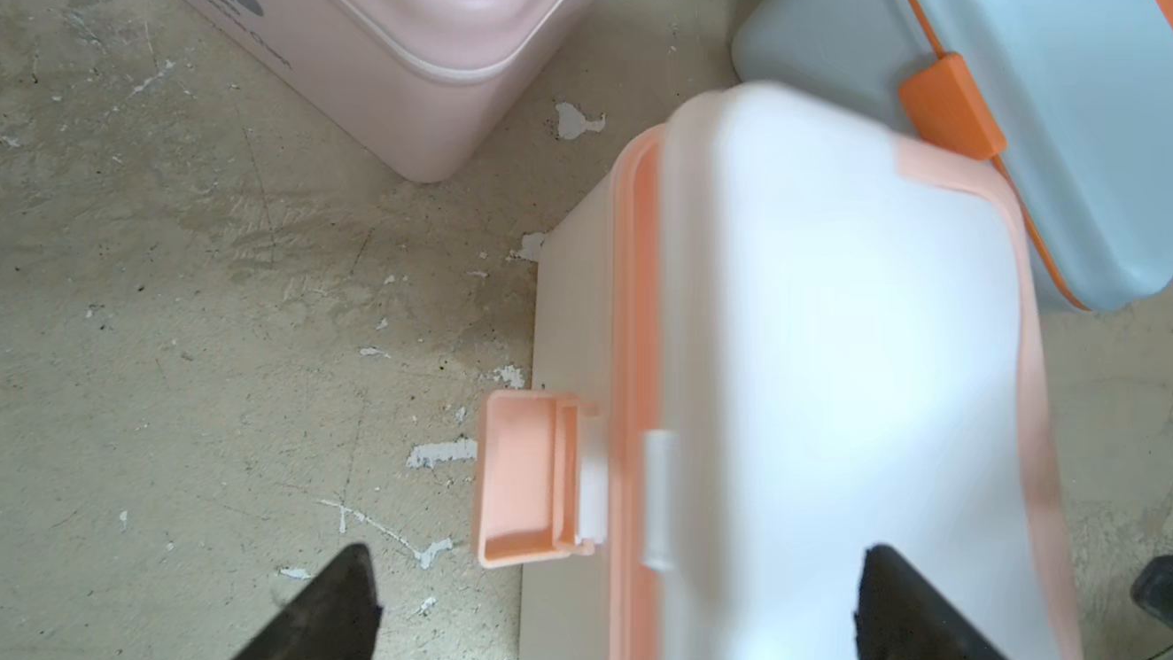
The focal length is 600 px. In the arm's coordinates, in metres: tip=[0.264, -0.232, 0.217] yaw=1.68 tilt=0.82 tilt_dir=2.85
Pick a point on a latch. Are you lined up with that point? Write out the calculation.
Latch: pixel (526, 484)
Spot straight below the gripper: (510, 513)
Error right in the picture: about 0.004 m
Error up in the picture: about 0.008 m
Picture right, in the arm's axes = (cos(yaw), sin(yaw)) = (cos(1.68), sin(1.68)) = (-0.109, 0.994)
Picture up, in the arm's axes = (-sin(yaw), cos(yaw)) = (-0.994, -0.109)
Move = error right * picture right + error up * picture up = 0.004 * (-0.109, 0.994) + 0.008 * (-0.994, -0.109) = (-0.008, 0.003) m
Target = tip + move = (0.264, -0.232) + (-0.008, 0.003) = (0.256, -0.229) m
Length of the move = sqrt((-0.008)^2 + 0.003^2) = 0.009 m
Lined up (within 0.02 m)? 0.009 < 0.02, so yes
